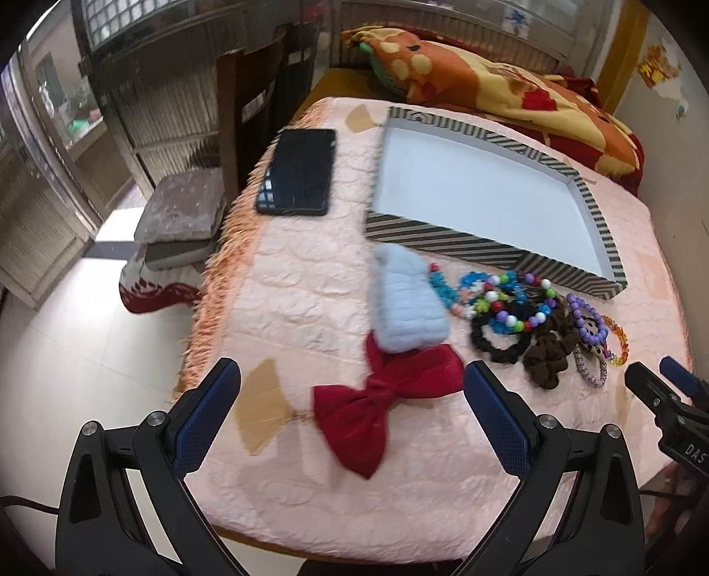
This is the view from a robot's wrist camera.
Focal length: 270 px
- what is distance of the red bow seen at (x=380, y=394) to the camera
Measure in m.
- 0.169 m.
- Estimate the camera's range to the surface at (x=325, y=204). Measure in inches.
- 10.2 in.
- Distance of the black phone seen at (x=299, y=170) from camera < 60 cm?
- Yes.
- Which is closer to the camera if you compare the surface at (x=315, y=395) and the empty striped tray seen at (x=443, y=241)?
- The surface at (x=315, y=395).
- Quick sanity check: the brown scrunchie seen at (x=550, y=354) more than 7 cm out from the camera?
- Yes.
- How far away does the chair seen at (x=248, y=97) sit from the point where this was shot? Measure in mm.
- 337 mm.
